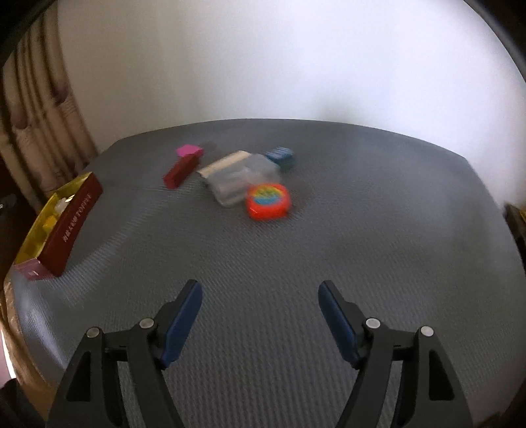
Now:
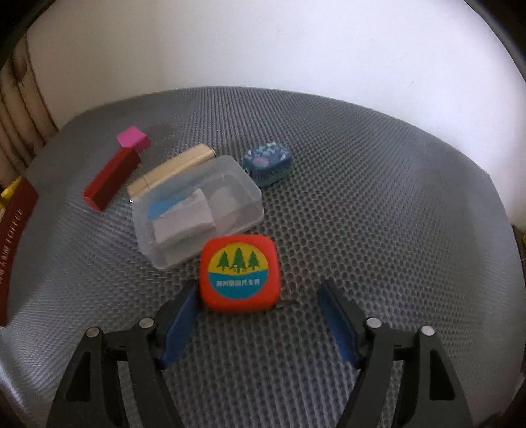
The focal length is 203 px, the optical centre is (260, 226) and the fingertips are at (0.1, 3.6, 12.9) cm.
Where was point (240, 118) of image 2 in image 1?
[263, 137]
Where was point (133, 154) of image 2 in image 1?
[195, 158]
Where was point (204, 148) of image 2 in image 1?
[244, 152]
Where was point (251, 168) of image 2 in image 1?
[272, 158]
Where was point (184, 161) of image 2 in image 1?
[233, 157]
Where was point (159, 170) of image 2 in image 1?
[218, 162]
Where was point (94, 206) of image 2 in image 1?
[170, 185]
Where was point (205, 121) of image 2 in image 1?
[240, 140]
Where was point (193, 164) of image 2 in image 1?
[238, 158]
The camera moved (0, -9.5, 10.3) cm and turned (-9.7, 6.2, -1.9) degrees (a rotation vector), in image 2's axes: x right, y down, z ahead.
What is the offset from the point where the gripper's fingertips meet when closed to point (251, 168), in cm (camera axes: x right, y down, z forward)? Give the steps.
Match in image 1: (272, 158)
Lens distortion: small
Without the rotation = (272, 158) rotated by (9.7, -6.2, 1.9) degrees = (253, 117)
Shift in y = 117 - 168 = -51 px
Pixels from centre = 117 - 226 = -109 px
Depth = (focal length * move down - pixels from centre * move ahead) / shift = (203 * (-9.5) - (-109) * 10.3) / (-51) = (-1928.5 - (-1122.7)) / (-51) = -805.8 / (-51) = 15.8 cm
Right of the camera: about -0.7 cm
Down from the camera: about -4.7 cm
From the fingertips = (right, down, depth) - fingertips = (-0.7, -4.7, 15.8) - (0.1, 3.6, 12.9) = (-0.8, -8.3, 2.9) cm
Would closing now pinch that exact spot? no
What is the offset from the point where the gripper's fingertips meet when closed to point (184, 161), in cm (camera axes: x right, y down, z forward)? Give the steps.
Match in image 1: (233, 157)
Lens distortion: small
Without the rotation = (233, 157) rotated by (9.7, -6.2, 1.9) degrees = (210, 113)
Shift in y = 113 - 161 = -48 px
Pixels from centre = 113 - 226 = -113 px
Depth = (focal length * move down - pixels from centre * move ahead) / shift = (203 * (-9.5) - (-113) * 10.3) / (-48) = (-1928.5 - (-1163.9)) / (-48) = -764.6 / (-48) = 15.9 cm
Right of the camera: about -6.5 cm
Down from the camera: about -5.6 cm
From the fingertips = (right, down, depth) - fingertips = (-6.5, -5.6, 15.9) - (0.1, 3.6, 12.9) = (-6.6, -9.2, 3.0) cm
Would closing now pinch that exact spot? no
